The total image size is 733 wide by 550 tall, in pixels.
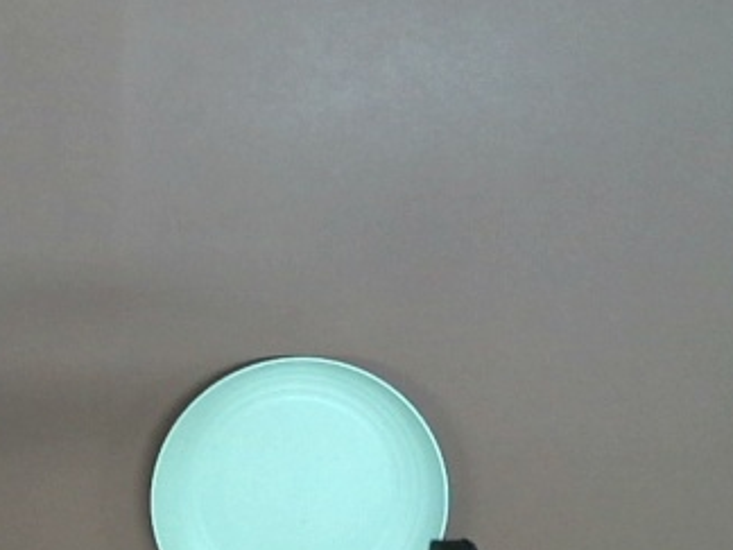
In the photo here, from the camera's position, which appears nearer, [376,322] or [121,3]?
[121,3]

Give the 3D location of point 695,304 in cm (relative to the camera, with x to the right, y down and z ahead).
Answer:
(24.5, 2.1, 70.9)

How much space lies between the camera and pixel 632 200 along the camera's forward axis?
2.263 feet

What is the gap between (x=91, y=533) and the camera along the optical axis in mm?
663

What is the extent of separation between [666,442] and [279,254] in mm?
333

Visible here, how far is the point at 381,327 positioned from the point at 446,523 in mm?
155

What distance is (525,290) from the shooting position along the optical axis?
27.06 inches

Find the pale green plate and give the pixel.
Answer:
[297, 499]

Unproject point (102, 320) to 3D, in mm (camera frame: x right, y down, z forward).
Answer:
(-199, 34, 641)

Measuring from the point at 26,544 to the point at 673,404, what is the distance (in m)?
0.511

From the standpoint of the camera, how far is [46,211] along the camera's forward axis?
62.3 centimetres

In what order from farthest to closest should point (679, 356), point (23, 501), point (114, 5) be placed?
point (679, 356)
point (23, 501)
point (114, 5)

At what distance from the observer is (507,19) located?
65.6 centimetres

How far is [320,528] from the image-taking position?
0.680 metres

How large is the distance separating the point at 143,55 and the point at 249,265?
174 millimetres

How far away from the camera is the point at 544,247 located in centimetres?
68.5

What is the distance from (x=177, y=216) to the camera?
63.9 centimetres

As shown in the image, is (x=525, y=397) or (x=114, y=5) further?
(x=525, y=397)
